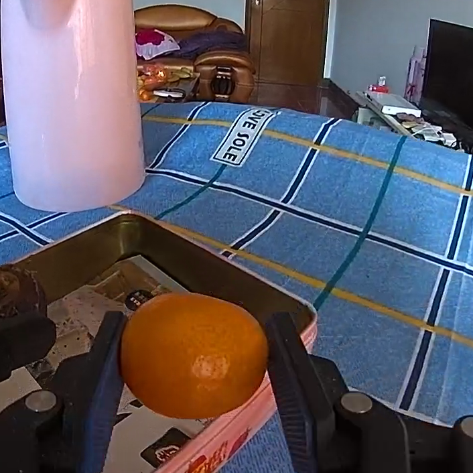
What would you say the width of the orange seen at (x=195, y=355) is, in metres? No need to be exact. 0.04 metres
